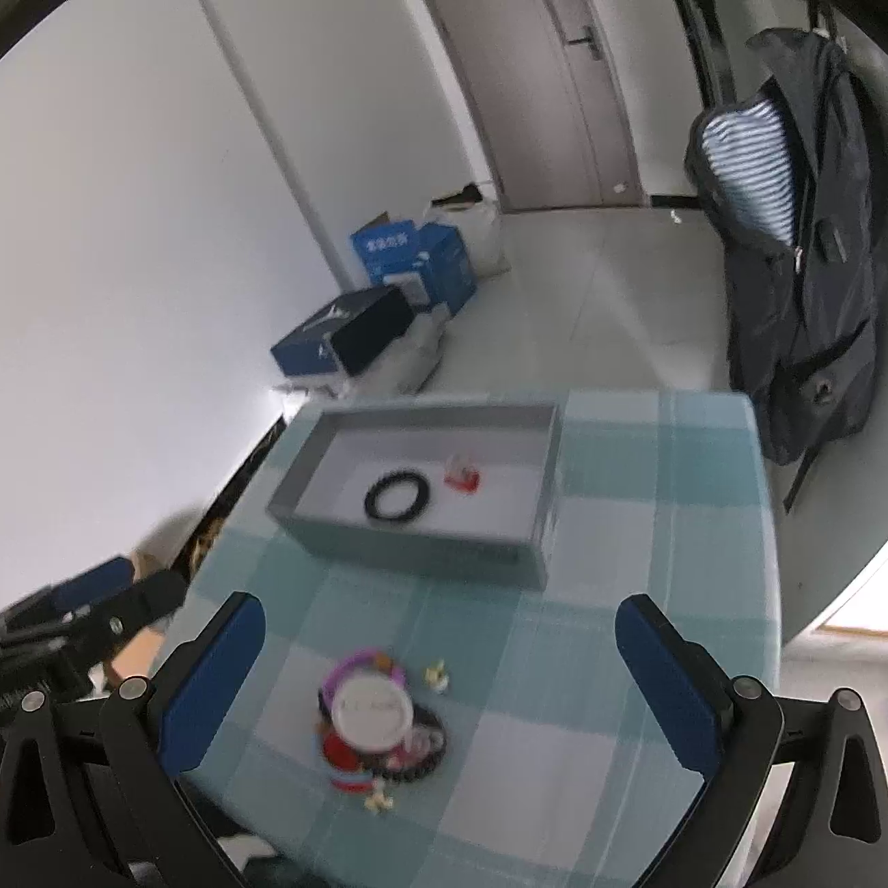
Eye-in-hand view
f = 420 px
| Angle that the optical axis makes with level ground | 42 deg |
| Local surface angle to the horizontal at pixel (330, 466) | 84 deg |
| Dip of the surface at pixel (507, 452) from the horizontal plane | 85 deg |
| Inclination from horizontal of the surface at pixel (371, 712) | 25 deg |
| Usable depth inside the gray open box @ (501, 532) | 6 cm |
